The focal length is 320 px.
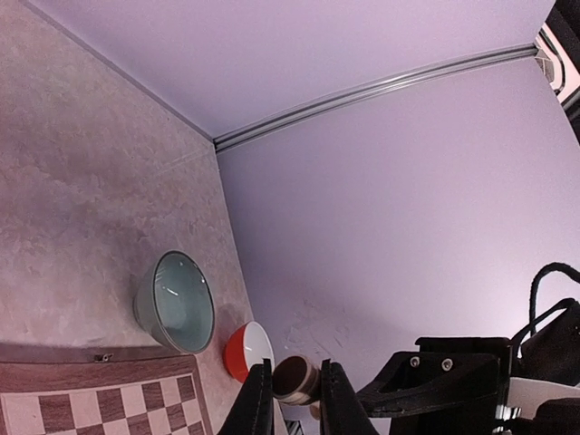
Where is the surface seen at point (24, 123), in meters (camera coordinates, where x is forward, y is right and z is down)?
(0.236, -0.270, -0.096)

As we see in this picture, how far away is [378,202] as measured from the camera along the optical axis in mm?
718

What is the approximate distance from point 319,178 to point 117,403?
0.64 meters

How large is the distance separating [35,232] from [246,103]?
1.838 ft

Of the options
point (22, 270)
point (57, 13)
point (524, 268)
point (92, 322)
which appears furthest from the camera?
point (524, 268)

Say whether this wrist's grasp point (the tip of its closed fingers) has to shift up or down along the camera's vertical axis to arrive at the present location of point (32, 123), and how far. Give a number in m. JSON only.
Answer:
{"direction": "up", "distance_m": 0.149}

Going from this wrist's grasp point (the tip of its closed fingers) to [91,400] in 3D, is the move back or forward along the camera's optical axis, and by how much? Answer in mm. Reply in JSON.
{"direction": "forward", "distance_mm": 109}

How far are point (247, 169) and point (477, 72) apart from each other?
672 millimetres

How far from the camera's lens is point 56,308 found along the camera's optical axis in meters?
0.23

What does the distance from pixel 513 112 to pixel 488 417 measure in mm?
805

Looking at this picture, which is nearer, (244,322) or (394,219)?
(244,322)

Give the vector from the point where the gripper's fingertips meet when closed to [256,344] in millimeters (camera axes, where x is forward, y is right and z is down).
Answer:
(439, -62, 172)

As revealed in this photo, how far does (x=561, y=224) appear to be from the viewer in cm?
59.0

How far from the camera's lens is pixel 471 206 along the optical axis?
0.66 metres

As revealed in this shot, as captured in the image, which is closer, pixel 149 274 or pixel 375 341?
pixel 149 274

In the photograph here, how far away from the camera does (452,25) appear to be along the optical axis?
55.6 cm

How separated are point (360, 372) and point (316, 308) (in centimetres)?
18.4

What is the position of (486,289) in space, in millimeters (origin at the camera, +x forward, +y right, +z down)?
(625, 444, 163)

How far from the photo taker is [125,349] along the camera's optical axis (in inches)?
11.66

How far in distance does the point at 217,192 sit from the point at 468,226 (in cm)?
57.3

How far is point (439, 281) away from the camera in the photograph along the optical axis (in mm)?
656

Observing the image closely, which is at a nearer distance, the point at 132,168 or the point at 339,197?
the point at 132,168

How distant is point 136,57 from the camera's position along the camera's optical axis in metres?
0.45

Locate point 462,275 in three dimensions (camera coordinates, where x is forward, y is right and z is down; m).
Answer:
(0.645, 0.386, 0.130)

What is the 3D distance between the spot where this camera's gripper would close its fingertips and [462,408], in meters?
0.11

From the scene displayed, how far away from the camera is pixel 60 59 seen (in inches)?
11.61

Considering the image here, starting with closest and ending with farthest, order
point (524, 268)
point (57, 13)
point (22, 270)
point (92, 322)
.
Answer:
point (22, 270)
point (92, 322)
point (57, 13)
point (524, 268)
